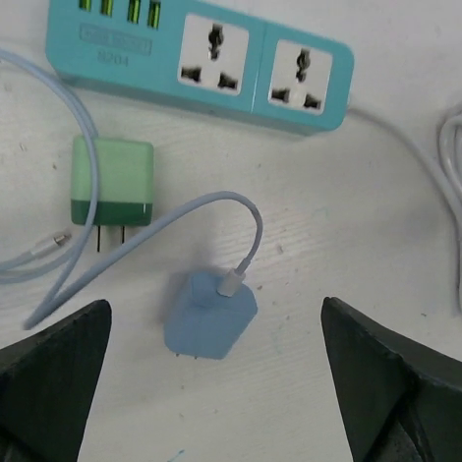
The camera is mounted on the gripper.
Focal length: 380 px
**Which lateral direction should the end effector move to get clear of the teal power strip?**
right

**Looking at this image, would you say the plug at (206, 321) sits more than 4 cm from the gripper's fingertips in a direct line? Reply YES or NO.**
YES.

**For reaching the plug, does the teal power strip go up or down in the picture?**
down

